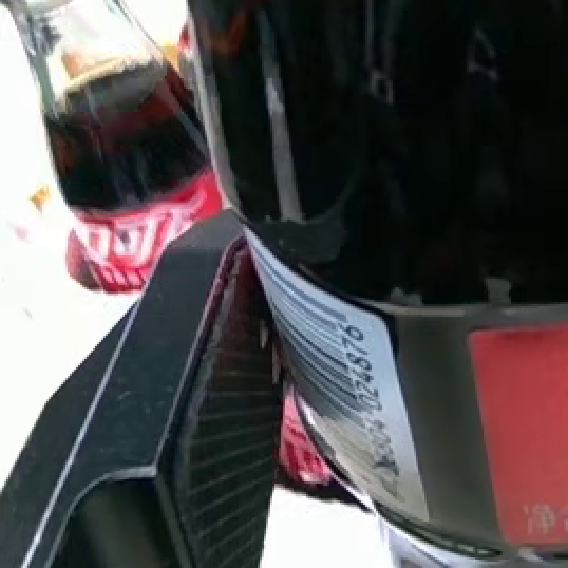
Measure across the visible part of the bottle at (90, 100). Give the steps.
True size ≈ 3.7 cm
Endpoints: (43, 114), (178, 75)
Apparent size = sqrt((178 - 43)^2 + (114 - 75)^2) = 141 px
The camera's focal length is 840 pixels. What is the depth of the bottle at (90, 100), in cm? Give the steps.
Distance = focal length * true size / apparent size = 840 * 3.7 / 141 = 22.0 cm
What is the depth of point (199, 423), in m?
0.063
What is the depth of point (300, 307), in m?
0.066
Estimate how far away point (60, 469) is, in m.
0.059
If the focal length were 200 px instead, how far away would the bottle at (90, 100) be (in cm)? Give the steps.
Distance = focal length * true size / apparent size = 200 * 3.7 / 141 = 5.2 cm
